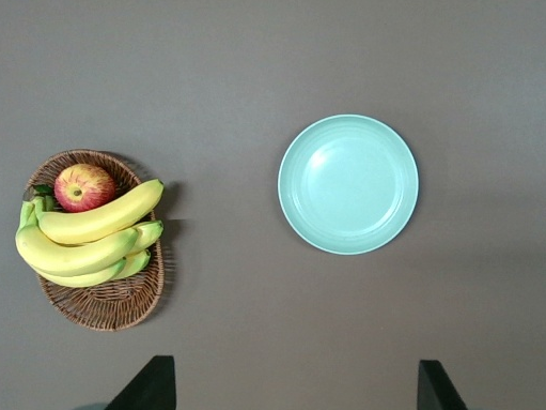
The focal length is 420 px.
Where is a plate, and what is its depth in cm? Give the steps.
Location: (348, 179)
Edge pixels: (278, 184), (418, 184)
Size in the image = 418 - 278 = 140 px
Real size ≈ 19.9 cm
Distance = focal length * real size / size in the image = 420 * 19.9 / 140 = 59.7 cm
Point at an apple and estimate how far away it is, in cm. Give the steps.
Location: (82, 186)
Edge pixels: (84, 164), (84, 210)
Size in the image = 210 - 164 = 46 px
Real size ≈ 6.4 cm
Distance = focal length * real size / size in the image = 420 * 6.4 / 46 = 58.4 cm
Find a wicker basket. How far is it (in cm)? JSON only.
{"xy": [119, 304], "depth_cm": 66.0}
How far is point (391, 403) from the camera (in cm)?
66.7
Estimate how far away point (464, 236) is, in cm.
61.3
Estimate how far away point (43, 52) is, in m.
0.608
